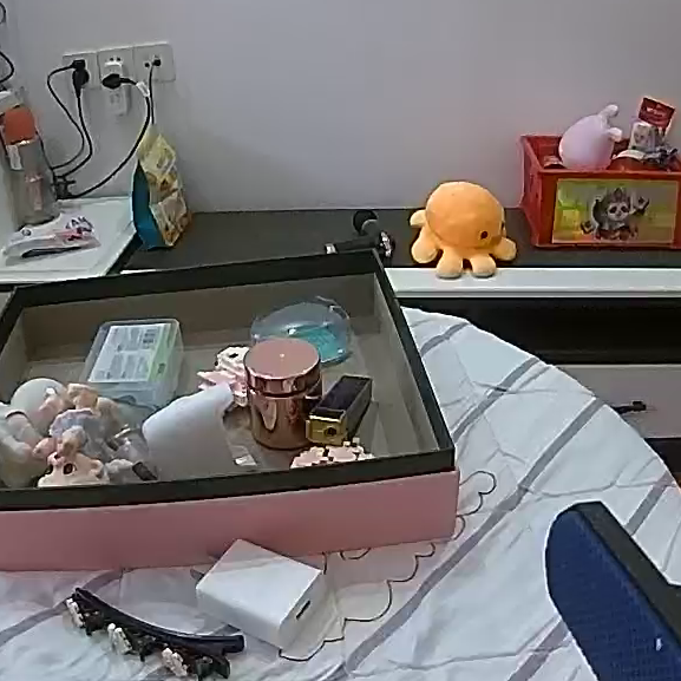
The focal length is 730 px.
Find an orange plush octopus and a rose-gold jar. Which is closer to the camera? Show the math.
Orange plush octopus: at (462, 227), depth ≈ 123.4 cm
Rose-gold jar: at (282, 398), depth ≈ 41.6 cm
Compare the depths: 41.6 < 123.4
Answer: rose-gold jar
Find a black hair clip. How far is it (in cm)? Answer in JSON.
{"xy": [152, 634], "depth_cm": 31.5}
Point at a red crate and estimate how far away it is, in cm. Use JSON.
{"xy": [607, 203], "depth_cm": 123.6}
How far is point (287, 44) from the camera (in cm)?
142.9
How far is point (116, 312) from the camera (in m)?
0.554
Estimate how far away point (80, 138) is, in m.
1.607
